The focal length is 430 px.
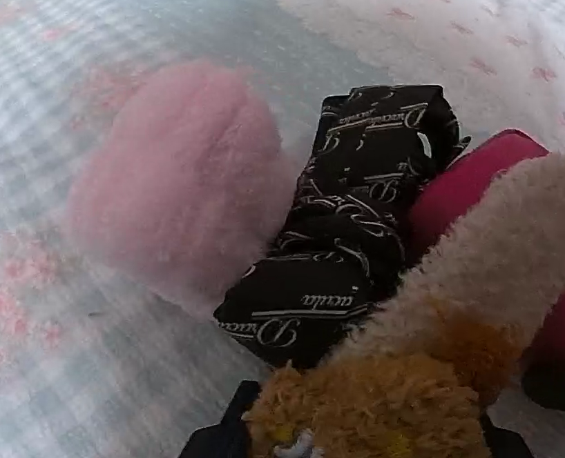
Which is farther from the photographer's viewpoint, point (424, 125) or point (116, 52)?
point (116, 52)

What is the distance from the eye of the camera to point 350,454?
7.9 centimetres

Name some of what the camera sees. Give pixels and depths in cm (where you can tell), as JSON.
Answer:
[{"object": "pink fluffy roll", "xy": [178, 194]}, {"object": "black cloth", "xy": [358, 223], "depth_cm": 12.4}]

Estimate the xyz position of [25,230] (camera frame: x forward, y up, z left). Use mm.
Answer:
(161, 4, 112)

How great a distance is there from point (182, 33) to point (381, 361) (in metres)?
0.22

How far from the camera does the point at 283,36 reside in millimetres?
229

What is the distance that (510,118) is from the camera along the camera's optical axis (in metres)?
0.20

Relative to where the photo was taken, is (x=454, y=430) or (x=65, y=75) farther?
(x=65, y=75)

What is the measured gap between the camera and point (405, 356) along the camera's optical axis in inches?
3.63

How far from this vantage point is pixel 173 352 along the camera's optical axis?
0.435ft

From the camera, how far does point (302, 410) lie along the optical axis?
0.09 m

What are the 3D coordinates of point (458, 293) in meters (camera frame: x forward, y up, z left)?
(0.095, -0.015, -0.042)

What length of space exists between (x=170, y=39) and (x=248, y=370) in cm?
19.6

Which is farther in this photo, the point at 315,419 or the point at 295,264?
the point at 295,264

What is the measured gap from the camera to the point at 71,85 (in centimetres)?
21.3

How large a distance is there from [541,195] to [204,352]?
11.0cm

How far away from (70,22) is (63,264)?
210 millimetres

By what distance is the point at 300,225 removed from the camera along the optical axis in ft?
0.44
